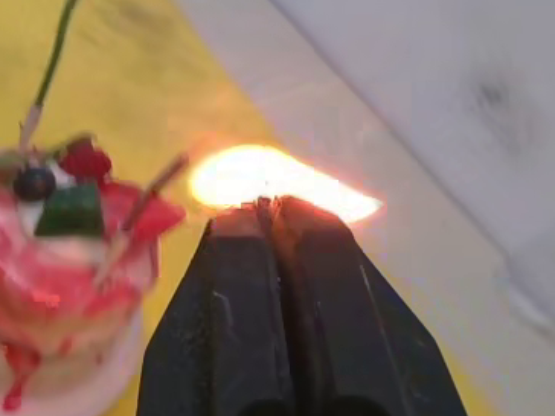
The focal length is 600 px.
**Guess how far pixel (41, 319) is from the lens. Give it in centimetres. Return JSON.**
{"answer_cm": 20.1}

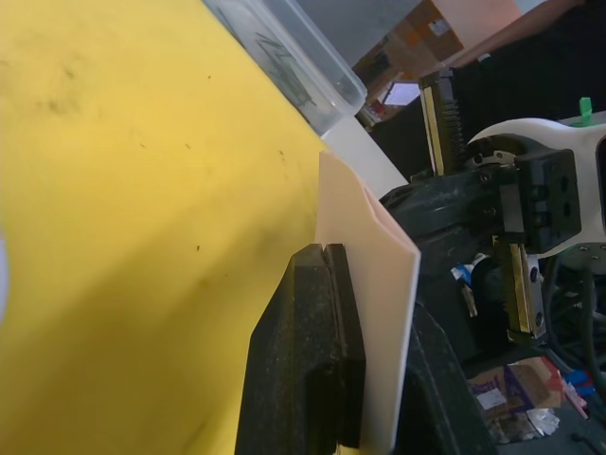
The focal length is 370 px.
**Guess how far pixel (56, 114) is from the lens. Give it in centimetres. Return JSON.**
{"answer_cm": 17.5}

